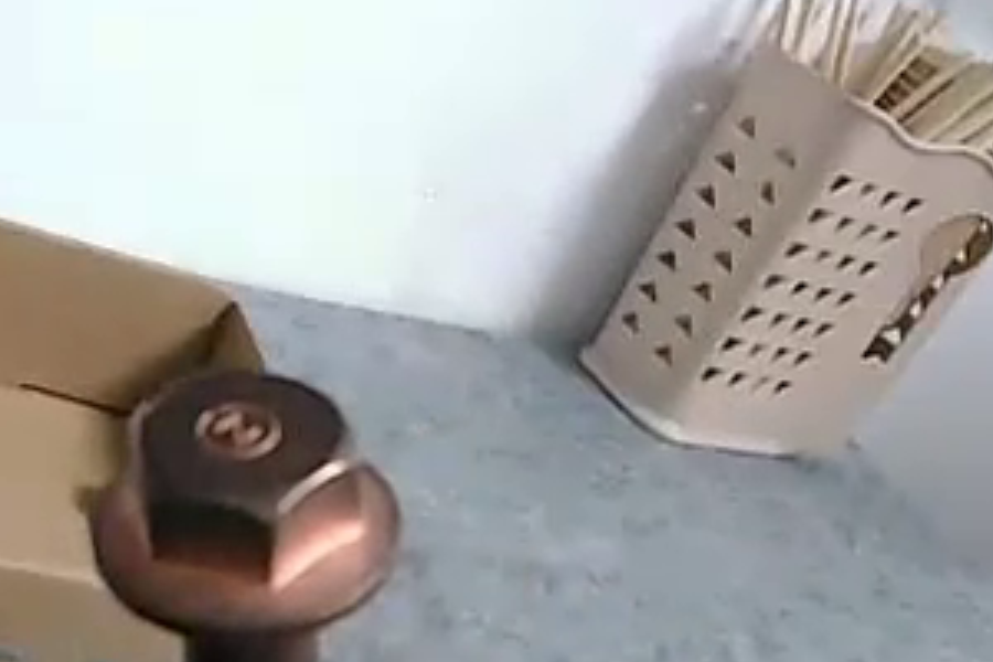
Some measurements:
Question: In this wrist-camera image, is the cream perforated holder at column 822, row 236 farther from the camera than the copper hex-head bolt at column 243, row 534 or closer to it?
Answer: Farther.

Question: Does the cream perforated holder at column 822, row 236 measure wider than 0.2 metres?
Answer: No.

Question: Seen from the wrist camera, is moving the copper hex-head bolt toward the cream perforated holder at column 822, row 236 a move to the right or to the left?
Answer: Right.

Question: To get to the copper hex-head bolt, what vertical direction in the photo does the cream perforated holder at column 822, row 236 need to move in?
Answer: Down.

